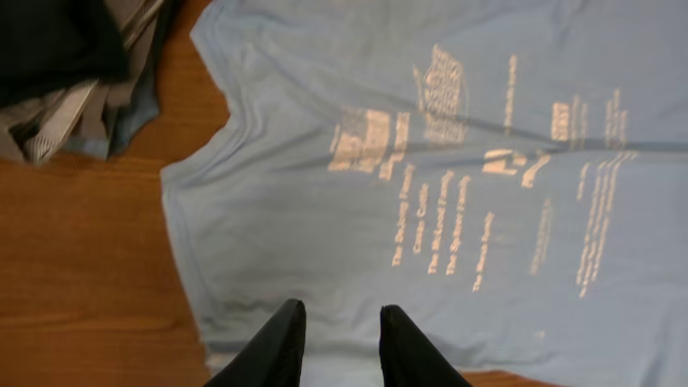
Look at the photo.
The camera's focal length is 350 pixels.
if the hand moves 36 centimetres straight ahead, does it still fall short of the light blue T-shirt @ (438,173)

No

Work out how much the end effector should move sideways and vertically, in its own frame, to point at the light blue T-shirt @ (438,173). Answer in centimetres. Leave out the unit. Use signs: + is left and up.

-9.9, -7.2

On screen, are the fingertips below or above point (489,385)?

Above

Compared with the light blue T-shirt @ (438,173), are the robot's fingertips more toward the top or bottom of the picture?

Bottom

